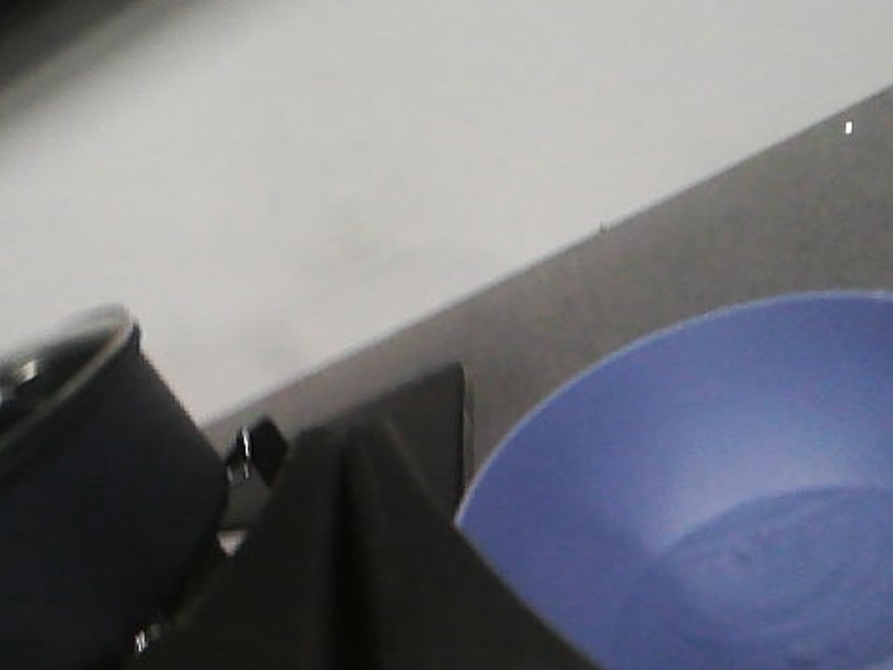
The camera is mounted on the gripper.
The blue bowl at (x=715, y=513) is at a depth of 293 millimeters.
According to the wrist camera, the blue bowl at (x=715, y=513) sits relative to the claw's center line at 113 millimeters down.
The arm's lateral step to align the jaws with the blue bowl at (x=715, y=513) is 117 millimeters to the right.
